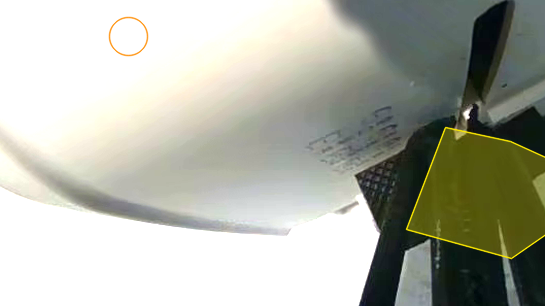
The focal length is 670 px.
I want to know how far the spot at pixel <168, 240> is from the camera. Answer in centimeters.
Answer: Approximately 23.3 cm.
